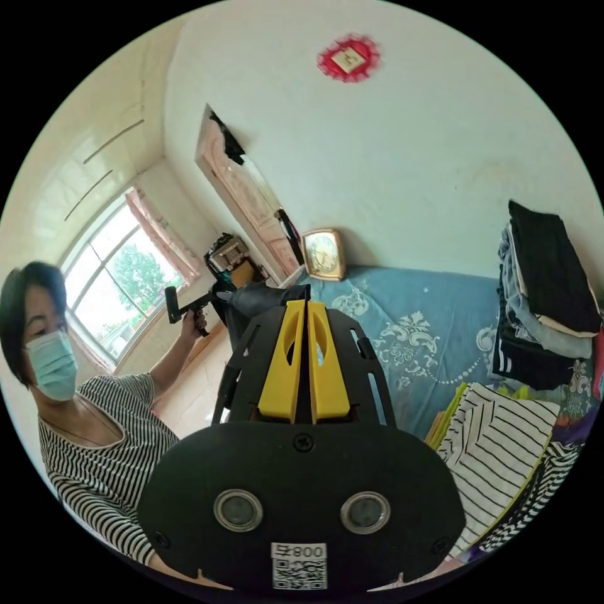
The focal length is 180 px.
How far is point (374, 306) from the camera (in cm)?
95.7
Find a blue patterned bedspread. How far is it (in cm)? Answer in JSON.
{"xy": [431, 334], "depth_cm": 64.7}
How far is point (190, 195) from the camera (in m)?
2.681
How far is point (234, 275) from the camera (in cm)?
285.9
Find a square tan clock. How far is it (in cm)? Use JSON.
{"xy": [321, 248], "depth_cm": 138.2}
